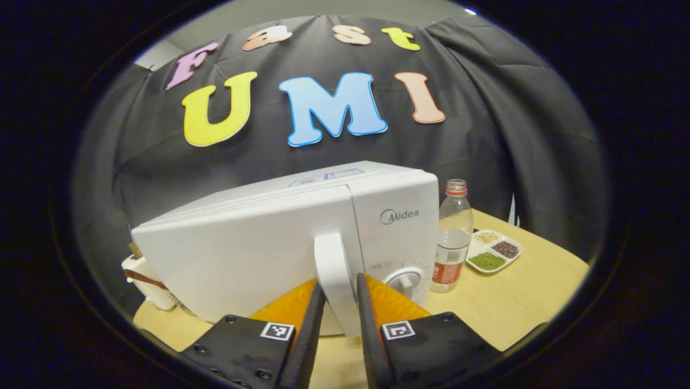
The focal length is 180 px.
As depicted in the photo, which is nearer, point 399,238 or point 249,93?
point 399,238

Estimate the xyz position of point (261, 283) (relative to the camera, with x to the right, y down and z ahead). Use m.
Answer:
(-0.083, 0.100, 0.143)

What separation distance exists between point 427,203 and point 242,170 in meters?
0.62

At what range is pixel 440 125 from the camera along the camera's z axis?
637 mm

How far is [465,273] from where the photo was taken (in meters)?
0.29

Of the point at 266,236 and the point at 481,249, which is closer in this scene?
the point at 266,236

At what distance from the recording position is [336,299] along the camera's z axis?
0.12m

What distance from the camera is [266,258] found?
13.8cm

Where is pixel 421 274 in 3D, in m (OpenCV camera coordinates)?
(0.080, 0.094, 0.156)

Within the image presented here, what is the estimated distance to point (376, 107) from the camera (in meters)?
0.62

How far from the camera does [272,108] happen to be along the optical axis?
0.56 meters

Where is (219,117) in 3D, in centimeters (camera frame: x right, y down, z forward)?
(-49.3, -34.5, 51.1)

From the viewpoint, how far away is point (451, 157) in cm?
64.9

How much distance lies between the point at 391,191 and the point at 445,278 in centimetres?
25.0

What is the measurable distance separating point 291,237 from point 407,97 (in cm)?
76.9

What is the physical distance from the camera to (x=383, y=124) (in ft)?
2.08

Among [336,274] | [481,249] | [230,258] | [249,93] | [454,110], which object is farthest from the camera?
[454,110]

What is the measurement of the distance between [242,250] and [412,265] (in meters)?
0.16

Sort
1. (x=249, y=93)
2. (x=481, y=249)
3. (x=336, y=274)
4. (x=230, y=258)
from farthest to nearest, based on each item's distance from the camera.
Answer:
(x=249, y=93)
(x=481, y=249)
(x=230, y=258)
(x=336, y=274)

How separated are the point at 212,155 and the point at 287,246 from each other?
2.044 ft

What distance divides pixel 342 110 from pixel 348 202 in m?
0.60

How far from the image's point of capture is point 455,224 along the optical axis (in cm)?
22.0
